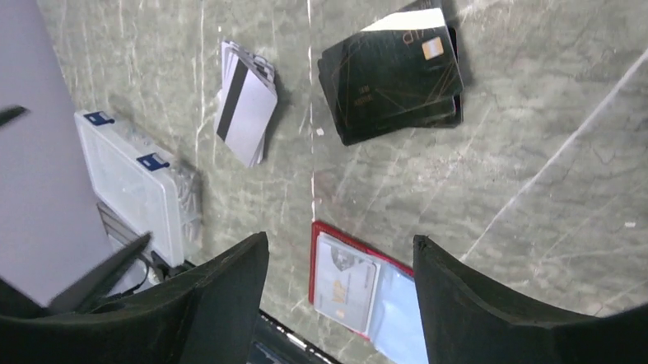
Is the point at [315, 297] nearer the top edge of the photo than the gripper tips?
No.
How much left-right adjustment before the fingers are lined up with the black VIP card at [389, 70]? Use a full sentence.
Centering the tool tip on the black VIP card at [389, 70] calls for a sideways translation of 2.8 cm to the right.
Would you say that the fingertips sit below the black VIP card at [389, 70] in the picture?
Yes.
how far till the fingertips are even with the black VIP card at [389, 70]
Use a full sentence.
In the pointing direction, the distance still to close between the jaws and the black VIP card at [389, 70] is 11.3 cm.
